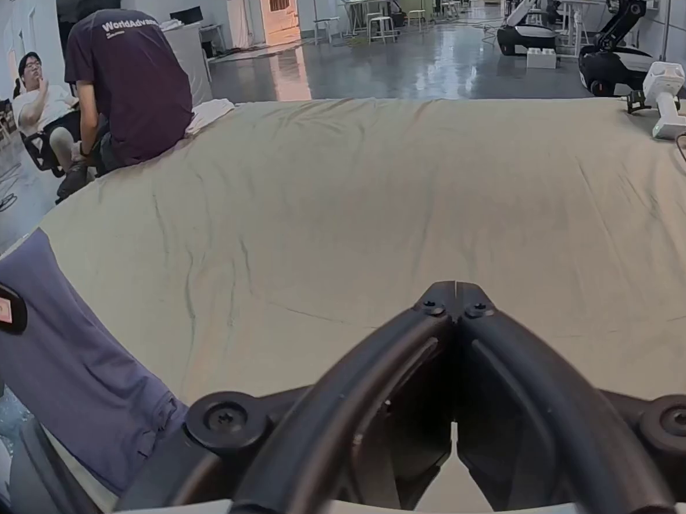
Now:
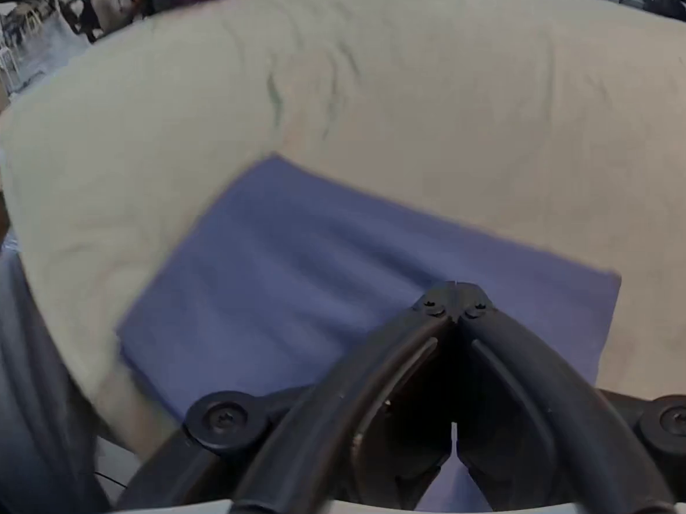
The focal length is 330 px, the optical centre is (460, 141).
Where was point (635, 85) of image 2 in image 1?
[511, 234]
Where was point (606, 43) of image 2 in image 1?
[495, 174]
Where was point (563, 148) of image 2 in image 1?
hidden
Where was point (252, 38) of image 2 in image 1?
[175, 227]
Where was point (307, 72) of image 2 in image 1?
[213, 276]
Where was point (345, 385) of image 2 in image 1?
on the gripper
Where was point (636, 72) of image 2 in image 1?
[519, 211]
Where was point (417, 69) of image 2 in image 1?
[298, 265]
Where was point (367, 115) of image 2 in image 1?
[254, 327]
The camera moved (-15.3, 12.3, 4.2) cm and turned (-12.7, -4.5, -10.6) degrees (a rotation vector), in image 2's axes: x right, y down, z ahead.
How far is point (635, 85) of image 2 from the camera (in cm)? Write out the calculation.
Same point in image 1: (511, 234)
Lens distortion: too large to triangulate
Estimated depth ≈ 41.8 cm
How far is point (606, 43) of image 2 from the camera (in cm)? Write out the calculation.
Same point in image 1: (495, 174)
Lens distortion: too large to triangulate
Estimated depth ≈ 54.5 cm
